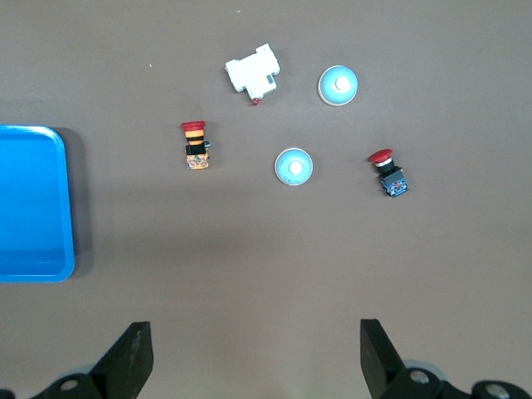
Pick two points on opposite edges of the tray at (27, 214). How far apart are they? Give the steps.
Physical span ≈ 26.0 cm
Edge pixels: (28, 127), (28, 282)
Span in pixels = 282 - 127 = 155 px
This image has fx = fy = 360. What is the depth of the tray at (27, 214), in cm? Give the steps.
Distance = focal length × physical span / span in pixels = 360 × 26.0 / 155 = 60.4 cm
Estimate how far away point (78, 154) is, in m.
0.596
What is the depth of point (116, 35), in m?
0.566
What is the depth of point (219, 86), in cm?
58.5
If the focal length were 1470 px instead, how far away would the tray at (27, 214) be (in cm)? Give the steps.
Distance = focal length × physical span / span in pixels = 1470 × 26.0 / 155 = 246.6 cm
